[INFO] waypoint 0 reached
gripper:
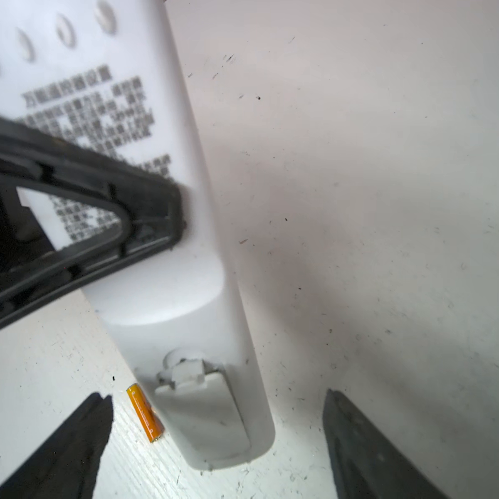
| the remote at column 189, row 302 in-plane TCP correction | Left 0.7 cm, up 3.2 cm. |
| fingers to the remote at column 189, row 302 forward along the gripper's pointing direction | 1.0 cm. |
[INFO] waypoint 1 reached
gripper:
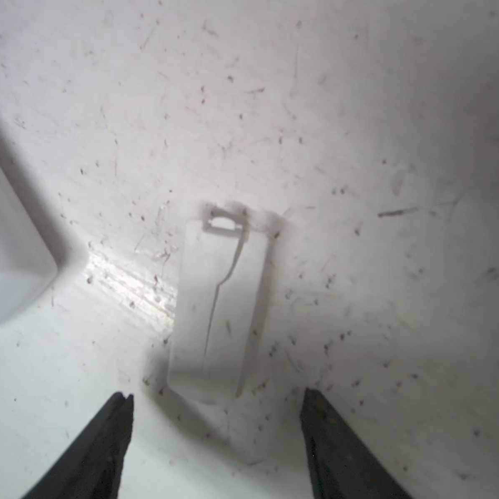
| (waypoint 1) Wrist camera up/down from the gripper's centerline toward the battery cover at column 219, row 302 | Up. |
